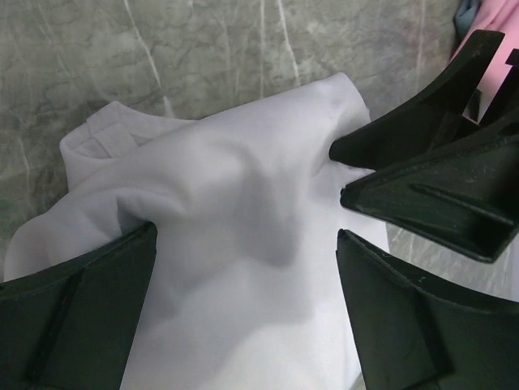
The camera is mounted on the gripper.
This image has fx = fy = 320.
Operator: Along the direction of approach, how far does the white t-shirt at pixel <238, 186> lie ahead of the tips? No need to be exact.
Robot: 4 centimeters
